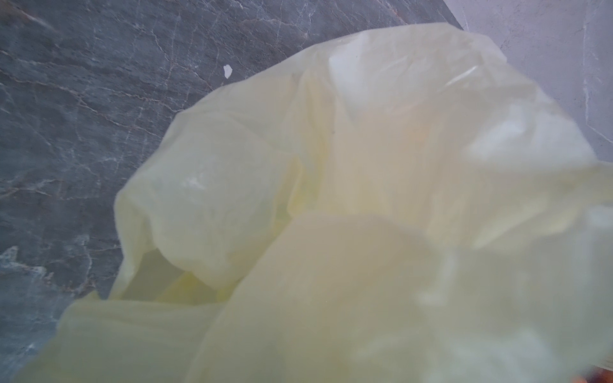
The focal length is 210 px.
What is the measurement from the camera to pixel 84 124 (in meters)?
0.120

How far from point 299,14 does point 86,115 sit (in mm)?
183

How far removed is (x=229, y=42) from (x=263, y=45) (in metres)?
0.028

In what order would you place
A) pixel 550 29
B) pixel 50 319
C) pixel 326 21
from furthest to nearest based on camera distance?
pixel 550 29
pixel 326 21
pixel 50 319

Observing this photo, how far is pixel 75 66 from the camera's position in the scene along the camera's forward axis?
122 millimetres

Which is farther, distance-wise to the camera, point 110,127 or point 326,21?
point 326,21

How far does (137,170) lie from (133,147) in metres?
0.013

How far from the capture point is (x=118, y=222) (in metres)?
0.121

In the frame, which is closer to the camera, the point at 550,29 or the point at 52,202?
the point at 52,202

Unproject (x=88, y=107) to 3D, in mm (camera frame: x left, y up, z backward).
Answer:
(124, 41, -122)

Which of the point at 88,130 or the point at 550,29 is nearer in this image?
the point at 88,130

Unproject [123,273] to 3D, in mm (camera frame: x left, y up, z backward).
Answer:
(101, -46, -118)

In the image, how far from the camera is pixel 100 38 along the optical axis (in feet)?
0.425

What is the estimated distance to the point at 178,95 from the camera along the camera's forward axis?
5.69 inches

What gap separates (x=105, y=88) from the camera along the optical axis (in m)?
0.127

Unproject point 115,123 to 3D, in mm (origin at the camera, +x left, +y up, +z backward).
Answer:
(113, 33, -127)

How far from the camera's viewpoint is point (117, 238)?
0.391 feet

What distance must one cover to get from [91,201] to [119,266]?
36 mm

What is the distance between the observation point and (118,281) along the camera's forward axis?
0.117m

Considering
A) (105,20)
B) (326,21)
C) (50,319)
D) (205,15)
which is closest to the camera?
(50,319)

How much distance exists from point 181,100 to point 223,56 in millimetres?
47

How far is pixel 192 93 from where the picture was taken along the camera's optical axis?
14.8 centimetres
